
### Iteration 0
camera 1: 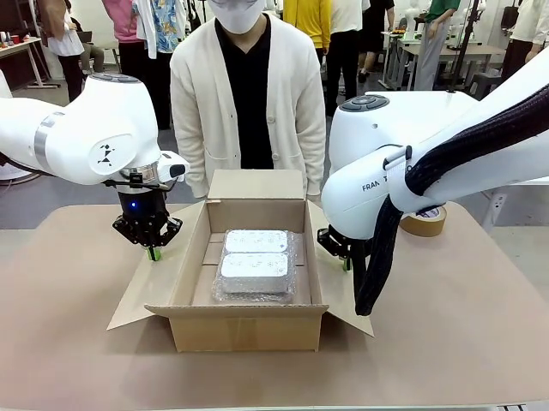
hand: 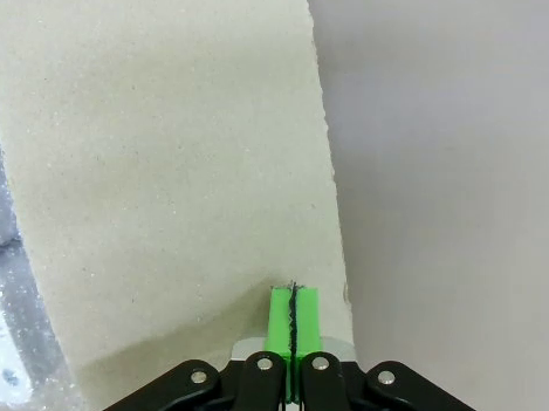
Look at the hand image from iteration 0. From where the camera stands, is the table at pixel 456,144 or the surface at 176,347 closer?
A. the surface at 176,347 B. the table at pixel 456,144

A.


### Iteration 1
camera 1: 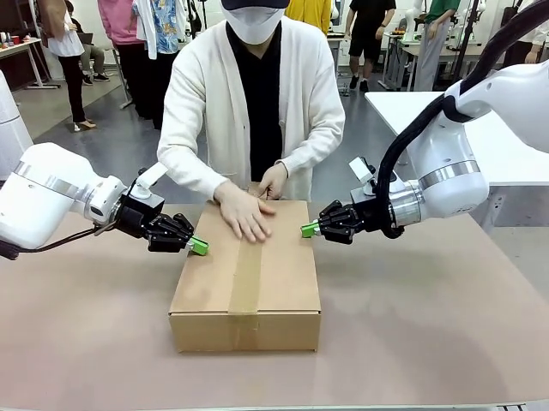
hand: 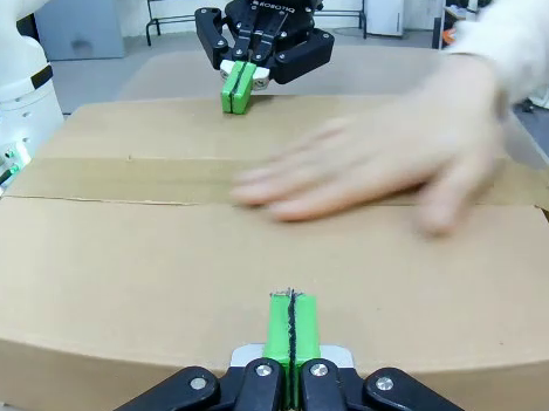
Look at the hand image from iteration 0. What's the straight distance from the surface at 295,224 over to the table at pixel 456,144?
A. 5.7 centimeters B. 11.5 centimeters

B.

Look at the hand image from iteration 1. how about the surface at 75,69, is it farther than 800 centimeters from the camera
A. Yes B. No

B.

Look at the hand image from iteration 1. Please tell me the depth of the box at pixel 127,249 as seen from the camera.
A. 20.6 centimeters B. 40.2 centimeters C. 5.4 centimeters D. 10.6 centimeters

A.

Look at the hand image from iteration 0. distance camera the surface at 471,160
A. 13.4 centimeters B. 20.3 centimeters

B.

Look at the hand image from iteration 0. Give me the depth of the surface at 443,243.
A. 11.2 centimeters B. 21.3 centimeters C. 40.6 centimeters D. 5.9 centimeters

B.

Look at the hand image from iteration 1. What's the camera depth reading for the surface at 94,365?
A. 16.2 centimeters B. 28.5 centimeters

A.

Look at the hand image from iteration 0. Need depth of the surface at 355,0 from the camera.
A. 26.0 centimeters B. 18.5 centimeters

B.

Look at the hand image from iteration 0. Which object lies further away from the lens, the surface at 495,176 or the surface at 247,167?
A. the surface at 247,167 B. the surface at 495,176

B.

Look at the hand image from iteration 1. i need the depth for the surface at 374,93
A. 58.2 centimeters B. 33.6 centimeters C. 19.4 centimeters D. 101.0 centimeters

A.

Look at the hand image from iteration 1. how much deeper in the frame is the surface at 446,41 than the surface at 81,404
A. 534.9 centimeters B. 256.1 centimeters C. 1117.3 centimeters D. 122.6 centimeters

B.

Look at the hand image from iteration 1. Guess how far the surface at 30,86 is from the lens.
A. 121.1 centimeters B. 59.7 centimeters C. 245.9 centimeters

B.

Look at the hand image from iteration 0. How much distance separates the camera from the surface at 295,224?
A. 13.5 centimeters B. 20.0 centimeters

A.

